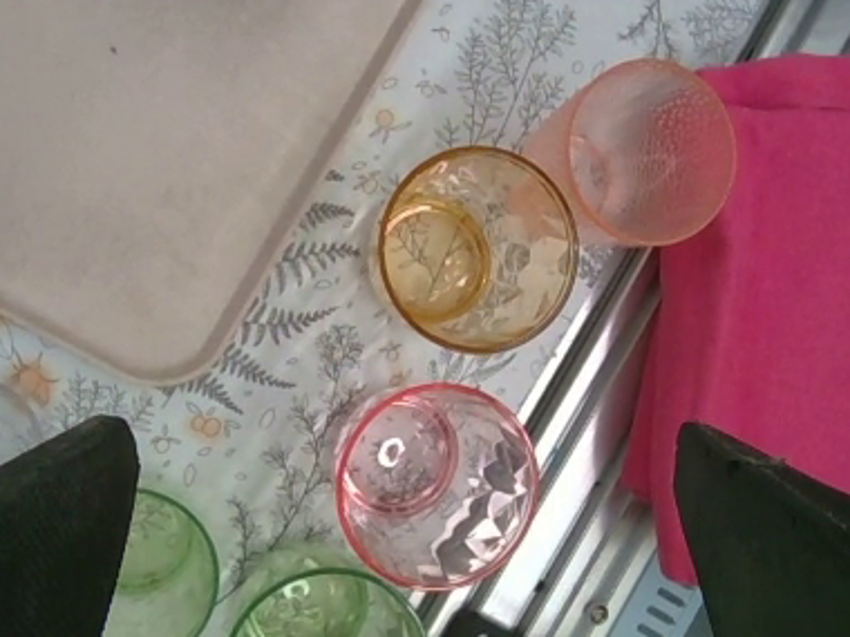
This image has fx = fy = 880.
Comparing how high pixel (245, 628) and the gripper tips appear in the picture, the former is lower.
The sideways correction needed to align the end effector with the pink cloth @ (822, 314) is 21 cm to the right.
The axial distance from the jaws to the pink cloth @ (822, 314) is 20 cm.
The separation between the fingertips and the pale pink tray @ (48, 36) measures 33 cm.
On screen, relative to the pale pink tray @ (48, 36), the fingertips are lower.
